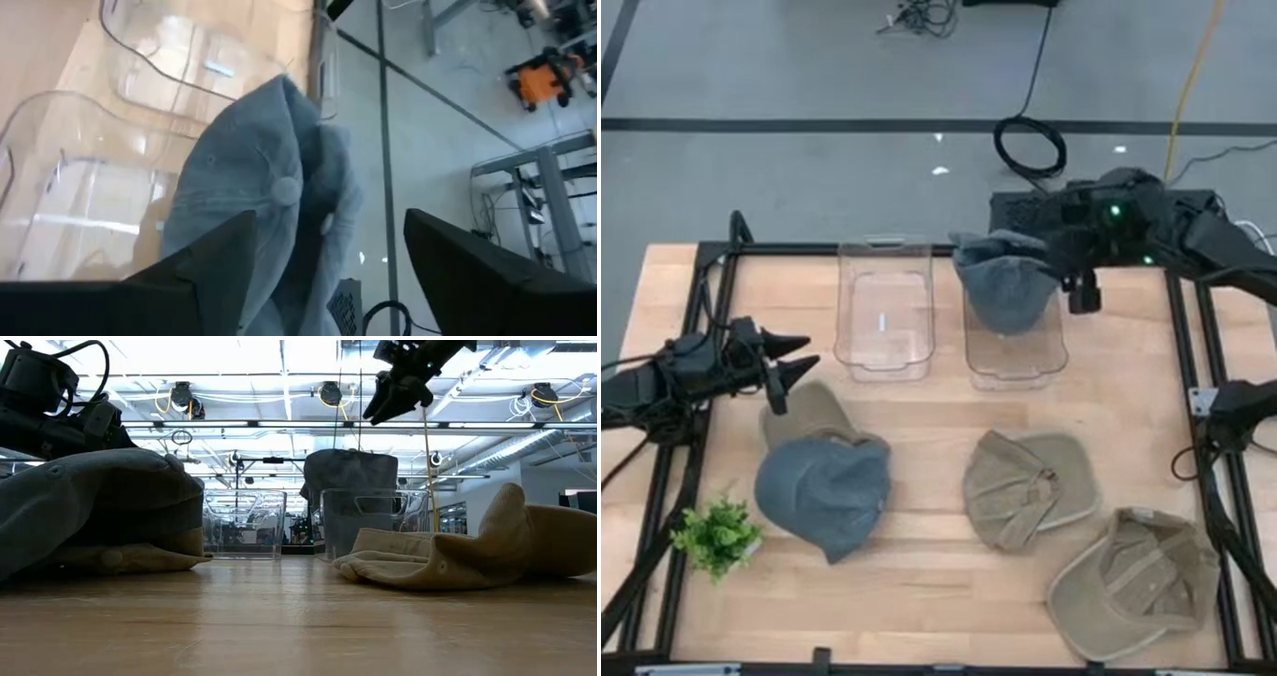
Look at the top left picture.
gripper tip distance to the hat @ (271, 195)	8 cm
